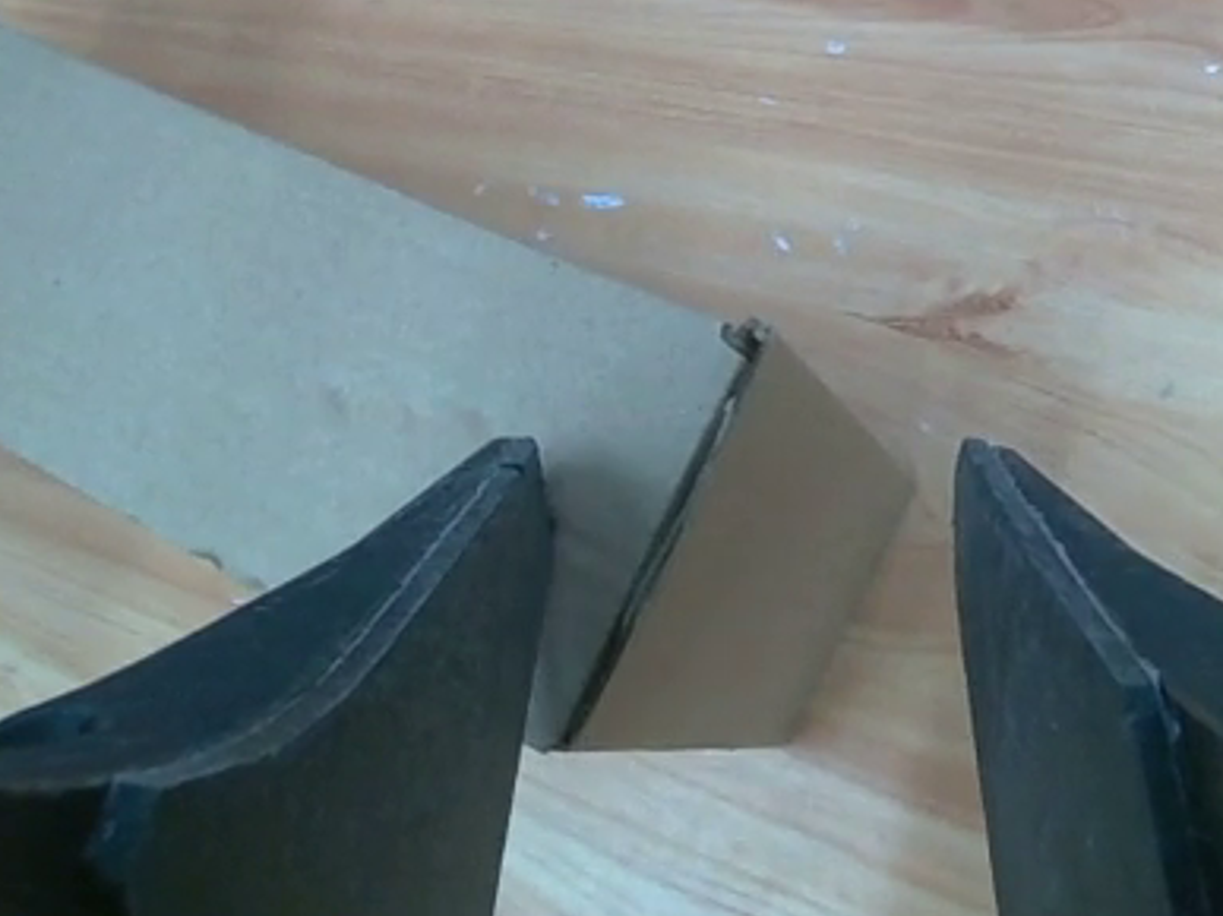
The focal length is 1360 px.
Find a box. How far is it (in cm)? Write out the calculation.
Pixel: (206, 323)
Opposite edges: (180, 542), (358, 178)
Apparent size = √((358 - 180)² + (542 - 178)²) = 405 px
True size ≈ 4.8 cm
Depth = focal length × true size / apparent size = 1360 × 4.8 / 405 = 16.1 cm
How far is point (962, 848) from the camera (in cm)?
21.3
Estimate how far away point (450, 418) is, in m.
0.15
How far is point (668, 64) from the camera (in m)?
0.27
